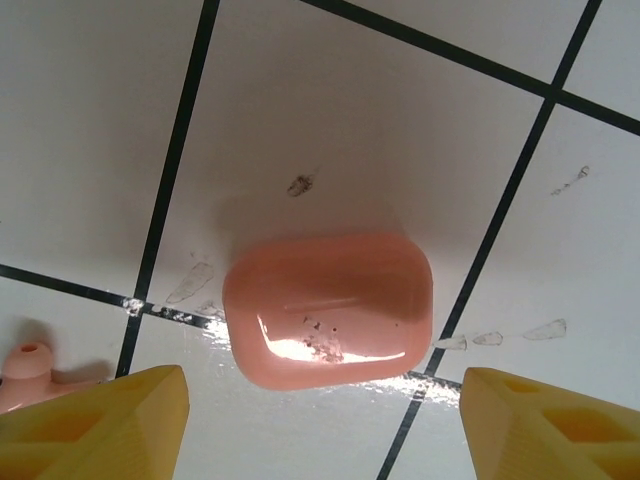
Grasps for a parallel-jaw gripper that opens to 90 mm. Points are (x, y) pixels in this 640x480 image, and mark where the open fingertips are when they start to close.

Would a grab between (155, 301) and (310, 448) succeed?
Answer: No

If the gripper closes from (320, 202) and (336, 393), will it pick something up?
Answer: Yes

